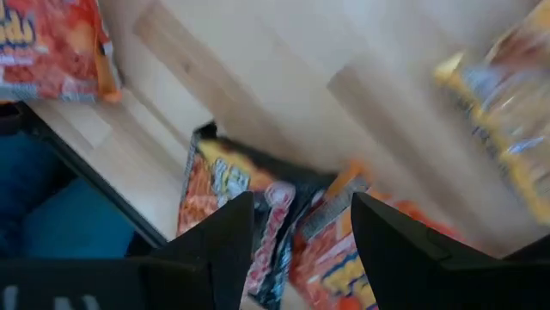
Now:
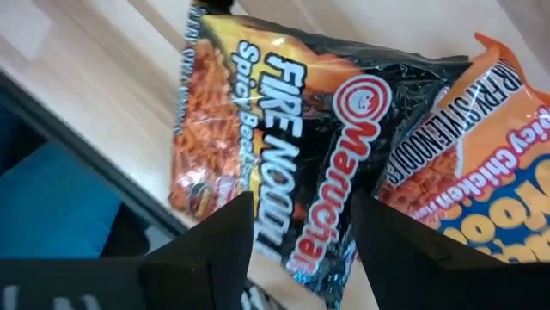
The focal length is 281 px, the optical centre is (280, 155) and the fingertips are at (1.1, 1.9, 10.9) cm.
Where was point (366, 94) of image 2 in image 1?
[281, 192]
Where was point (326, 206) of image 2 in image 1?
[264, 252]
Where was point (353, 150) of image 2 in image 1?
[275, 222]
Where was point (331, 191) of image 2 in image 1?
[266, 243]
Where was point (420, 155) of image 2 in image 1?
[321, 223]
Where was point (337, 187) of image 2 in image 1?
[268, 241]
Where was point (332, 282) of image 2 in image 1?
[270, 298]
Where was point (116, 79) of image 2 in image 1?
[145, 161]
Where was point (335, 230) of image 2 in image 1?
[270, 267]
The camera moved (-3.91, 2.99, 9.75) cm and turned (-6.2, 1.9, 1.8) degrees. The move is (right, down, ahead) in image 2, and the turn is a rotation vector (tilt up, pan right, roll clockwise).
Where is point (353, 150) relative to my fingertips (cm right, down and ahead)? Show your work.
Same point in image 1: (275, 222)
Lens distortion: small
With the camera's turn undone = (275, 222) rotated by (6.2, -1.9, -1.8) degrees = (267, 191)
Shift in x = 267 - 353 = -86 px
Pixels from centre = 267 - 280 = -13 px
Depth = (focal length × move right - pixels from centre × move ahead) / shift = (281 × (-3.91) - (-13) × 9.75) / (-86) = (-1098.71 - (-126.75)) / (-86) = -971.96 / (-86) = 11.3 cm
Right of the camera = (x - centre x) × depth / focal length = (353 - 280) × 11.3 / 281 = 2.9 cm
Down from the camera = (y - centre y) × depth / focal length = (150 - 155) × 11.3 / 281 = -0.2 cm
Offset = (right, down, depth) - fingertips = (2.9, -0.2, 11.3) - (1.1, 1.9, 10.9) = (1.8, -2.1, 0.4) cm
Between the fingers? maybe
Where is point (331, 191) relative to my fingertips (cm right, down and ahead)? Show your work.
Same point in image 1: (266, 243)
Lens distortion: small
With the camera's turn undone = (266, 243) rotated by (6.2, -1.9, -1.8) degrees = (259, 211)
Shift in x = 259 - 331 = -72 px
Pixels from centre = 259 - 280 = -21 px
Depth = (focal length × move right - pixels from centre × move ahead) / shift = (281 × (-3.91) - (-21) × 9.75) / (-72) = (-1098.71 - (-204.75)) / (-72) = -893.96 / (-72) = 12.4 cm
Right of the camera = (x - centre x) × depth / focal length = (331 - 280) × 12.4 / 281 = 2.3 cm
Down from the camera = (y - centre y) × depth / focal length = (191 - 155) × 12.4 / 281 = 1.6 cm
Offset = (right, down, depth) - fingertips = (2.3, 1.6, 12.4) - (1.1, 1.9, 10.9) = (1.2, -0.3, 1.5) cm
Between the fingers? maybe
